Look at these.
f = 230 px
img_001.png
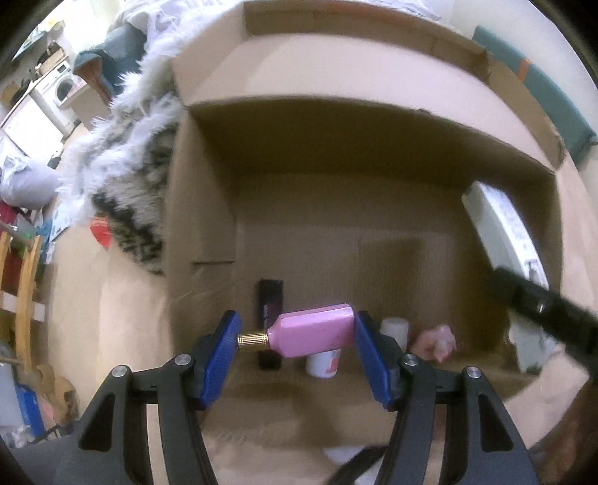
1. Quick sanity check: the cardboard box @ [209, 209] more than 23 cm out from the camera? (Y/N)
N
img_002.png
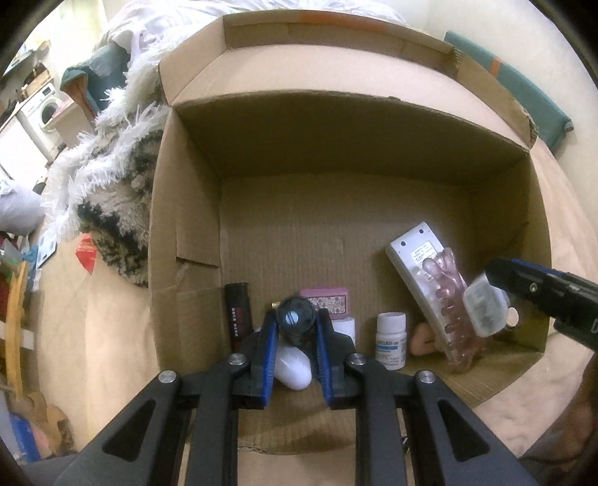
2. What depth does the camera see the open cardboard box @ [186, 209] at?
roughly 12.5 cm
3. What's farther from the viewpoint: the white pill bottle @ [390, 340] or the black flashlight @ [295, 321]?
the white pill bottle
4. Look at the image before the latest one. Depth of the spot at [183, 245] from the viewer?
roughly 10.6 cm
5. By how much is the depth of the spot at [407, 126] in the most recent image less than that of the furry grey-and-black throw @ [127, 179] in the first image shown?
3.8 cm
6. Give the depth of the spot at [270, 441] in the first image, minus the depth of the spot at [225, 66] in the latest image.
-2.7 cm
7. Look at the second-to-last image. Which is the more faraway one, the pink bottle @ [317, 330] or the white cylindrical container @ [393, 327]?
the white cylindrical container
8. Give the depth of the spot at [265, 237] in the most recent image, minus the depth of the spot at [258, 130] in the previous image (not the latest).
7.4 cm
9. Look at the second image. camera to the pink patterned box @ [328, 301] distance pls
roughly 17.6 cm
